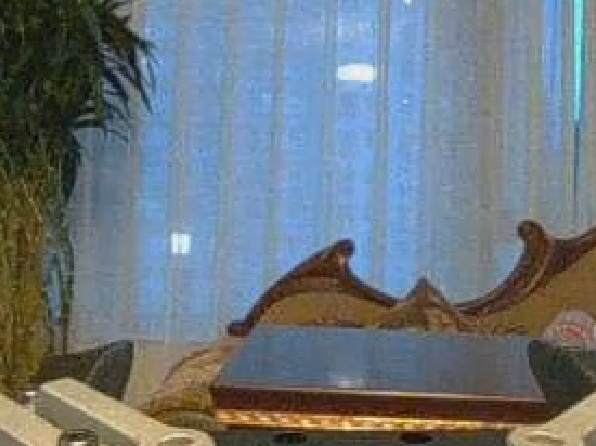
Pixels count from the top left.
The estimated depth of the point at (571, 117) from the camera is 321.2 centimetres.
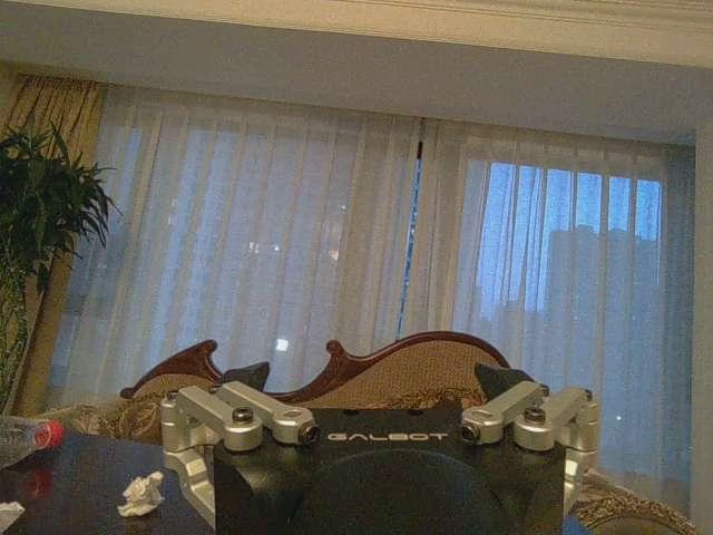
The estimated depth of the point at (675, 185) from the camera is 256.4 centimetres.
